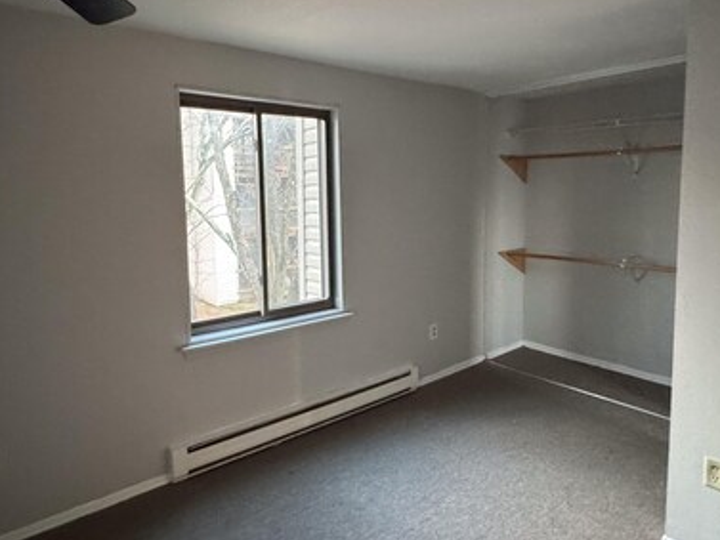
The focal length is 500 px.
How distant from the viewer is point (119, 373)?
2332 millimetres

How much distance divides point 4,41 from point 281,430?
2.27 meters

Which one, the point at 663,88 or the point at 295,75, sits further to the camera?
the point at 663,88

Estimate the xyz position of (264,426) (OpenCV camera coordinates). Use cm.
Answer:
(-53, 85, 282)

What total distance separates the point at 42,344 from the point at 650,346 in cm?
383

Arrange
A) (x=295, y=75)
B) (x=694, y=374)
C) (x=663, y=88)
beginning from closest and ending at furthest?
(x=694, y=374) → (x=295, y=75) → (x=663, y=88)

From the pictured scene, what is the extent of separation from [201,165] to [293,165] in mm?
597

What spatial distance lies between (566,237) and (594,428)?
5.32 feet

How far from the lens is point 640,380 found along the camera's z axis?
380 centimetres

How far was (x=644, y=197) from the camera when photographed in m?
3.66

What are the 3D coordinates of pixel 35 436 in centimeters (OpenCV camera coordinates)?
(-137, 69, 213)

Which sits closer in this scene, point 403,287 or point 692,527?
point 692,527

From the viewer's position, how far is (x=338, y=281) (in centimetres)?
319

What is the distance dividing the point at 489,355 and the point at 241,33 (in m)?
3.15

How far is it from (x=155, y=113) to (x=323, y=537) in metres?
2.01

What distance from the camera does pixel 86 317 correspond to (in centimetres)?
221

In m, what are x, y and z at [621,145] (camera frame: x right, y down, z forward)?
(1.93, -0.93, 3.72)

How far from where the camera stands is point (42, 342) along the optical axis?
211 cm

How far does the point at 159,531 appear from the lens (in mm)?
2196

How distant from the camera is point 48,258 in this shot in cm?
208

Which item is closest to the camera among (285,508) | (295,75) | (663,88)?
(285,508)

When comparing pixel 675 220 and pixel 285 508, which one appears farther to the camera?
pixel 675 220

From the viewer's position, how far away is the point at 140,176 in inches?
90.1
